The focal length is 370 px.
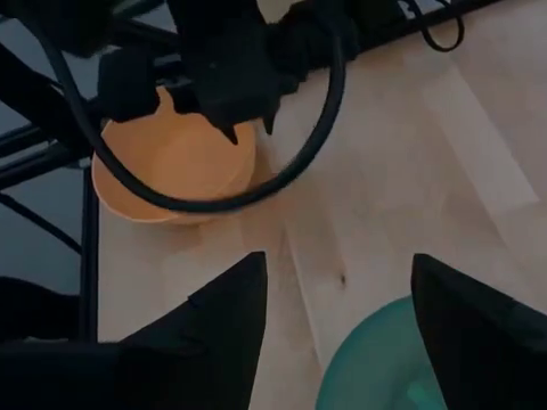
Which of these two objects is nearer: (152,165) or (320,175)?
(320,175)

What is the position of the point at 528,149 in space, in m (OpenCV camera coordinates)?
(0.226, -0.049, 0.313)

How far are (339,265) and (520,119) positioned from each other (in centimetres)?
21.7

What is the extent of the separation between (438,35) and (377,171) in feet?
0.589

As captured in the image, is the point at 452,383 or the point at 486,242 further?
the point at 486,242

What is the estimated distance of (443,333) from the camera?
8.0 centimetres

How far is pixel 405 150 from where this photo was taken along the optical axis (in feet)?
1.145

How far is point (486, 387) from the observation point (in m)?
0.065

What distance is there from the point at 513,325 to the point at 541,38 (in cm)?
42.0

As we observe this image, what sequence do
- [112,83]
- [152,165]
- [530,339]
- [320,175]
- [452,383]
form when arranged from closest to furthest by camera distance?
[530,339] < [452,383] < [112,83] < [320,175] < [152,165]

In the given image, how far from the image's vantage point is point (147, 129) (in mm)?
418

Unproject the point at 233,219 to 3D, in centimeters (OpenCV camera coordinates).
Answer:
(-4.0, 1.4, 37.7)

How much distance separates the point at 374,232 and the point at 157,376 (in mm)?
298

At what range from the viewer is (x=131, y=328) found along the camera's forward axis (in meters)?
0.360

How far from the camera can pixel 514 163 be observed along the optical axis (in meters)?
0.312

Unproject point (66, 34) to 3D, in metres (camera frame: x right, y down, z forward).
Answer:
(-0.095, -0.079, 0.177)

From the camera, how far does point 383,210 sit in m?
0.331

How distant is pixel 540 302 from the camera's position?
26.4 centimetres

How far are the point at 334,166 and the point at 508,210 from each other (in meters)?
0.158

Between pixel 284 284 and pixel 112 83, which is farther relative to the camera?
pixel 284 284

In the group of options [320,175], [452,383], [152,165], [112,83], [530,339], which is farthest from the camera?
[152,165]

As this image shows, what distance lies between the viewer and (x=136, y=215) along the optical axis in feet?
1.162

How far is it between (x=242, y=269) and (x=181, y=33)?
0.194m
